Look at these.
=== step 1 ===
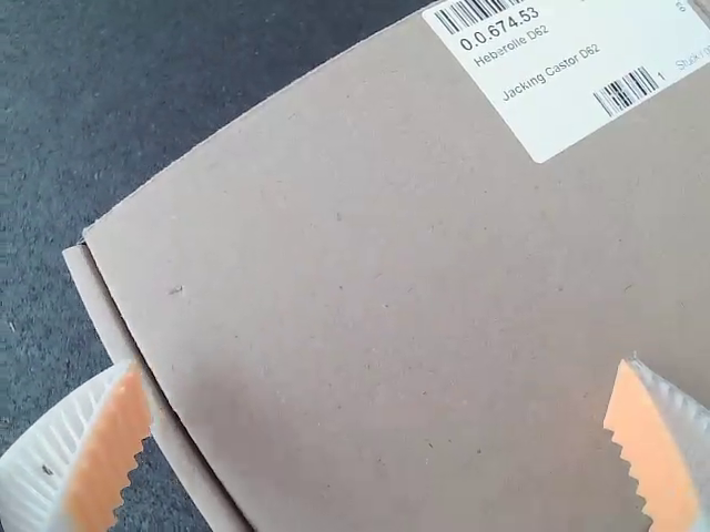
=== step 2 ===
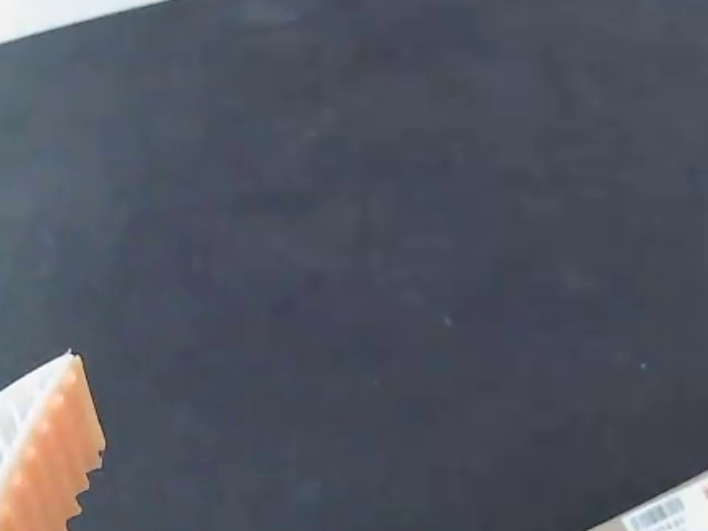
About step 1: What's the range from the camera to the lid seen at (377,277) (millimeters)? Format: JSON {"answer_mm": 118}
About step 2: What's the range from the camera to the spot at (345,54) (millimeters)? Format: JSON {"answer_mm": 732}
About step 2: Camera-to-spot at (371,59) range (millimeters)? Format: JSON {"answer_mm": 726}
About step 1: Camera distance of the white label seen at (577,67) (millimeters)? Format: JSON {"answer_mm": 122}
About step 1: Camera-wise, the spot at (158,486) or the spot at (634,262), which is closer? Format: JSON {"answer": "spot at (634,262)"}
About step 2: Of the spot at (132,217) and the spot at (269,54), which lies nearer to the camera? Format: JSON {"answer": "spot at (132,217)"}
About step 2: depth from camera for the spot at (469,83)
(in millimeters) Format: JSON {"answer_mm": 701}
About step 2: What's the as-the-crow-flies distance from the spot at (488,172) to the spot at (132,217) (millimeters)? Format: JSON {"answer_mm": 254}
